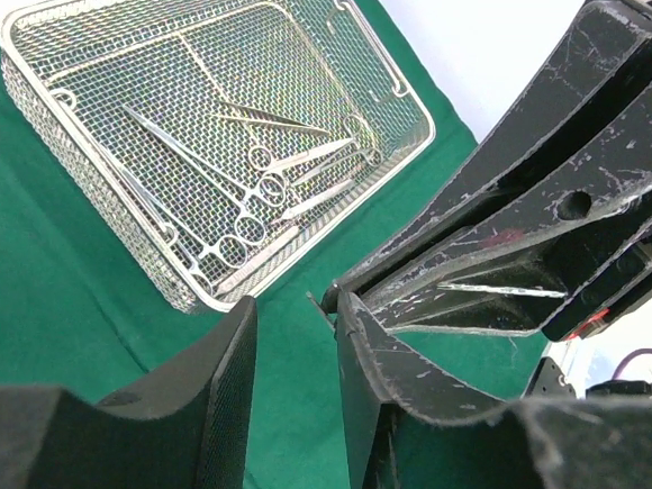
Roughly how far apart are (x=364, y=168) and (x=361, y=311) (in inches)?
17.11

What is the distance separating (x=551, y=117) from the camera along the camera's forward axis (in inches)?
5.69

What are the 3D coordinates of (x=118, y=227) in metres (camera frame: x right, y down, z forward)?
(-0.151, -0.012, 0.344)

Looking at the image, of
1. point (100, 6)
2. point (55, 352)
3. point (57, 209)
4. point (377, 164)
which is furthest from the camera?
point (377, 164)

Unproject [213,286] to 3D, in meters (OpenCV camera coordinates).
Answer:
(-0.093, 0.034, 0.394)

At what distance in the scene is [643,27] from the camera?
0.132 meters

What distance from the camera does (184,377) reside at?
0.269 feet

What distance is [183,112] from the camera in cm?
42.9

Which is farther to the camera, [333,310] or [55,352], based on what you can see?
[55,352]

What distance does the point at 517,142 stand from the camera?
0.491 ft

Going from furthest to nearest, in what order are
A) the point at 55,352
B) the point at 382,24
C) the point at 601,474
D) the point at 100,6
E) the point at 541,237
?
the point at 382,24 > the point at 100,6 > the point at 55,352 > the point at 541,237 > the point at 601,474

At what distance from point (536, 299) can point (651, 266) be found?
3.7 centimetres

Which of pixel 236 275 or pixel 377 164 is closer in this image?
pixel 236 275

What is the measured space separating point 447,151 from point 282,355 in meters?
0.386

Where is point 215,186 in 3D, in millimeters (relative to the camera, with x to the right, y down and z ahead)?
(-98, -51, 422)

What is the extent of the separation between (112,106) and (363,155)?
0.272 meters

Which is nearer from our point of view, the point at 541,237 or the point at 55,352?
the point at 541,237

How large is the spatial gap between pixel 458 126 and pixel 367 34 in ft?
0.762

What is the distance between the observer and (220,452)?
77 mm

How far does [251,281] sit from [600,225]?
281mm

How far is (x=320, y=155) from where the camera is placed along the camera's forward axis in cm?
51.2

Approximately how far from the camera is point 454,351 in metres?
0.548

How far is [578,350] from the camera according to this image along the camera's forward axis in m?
0.702
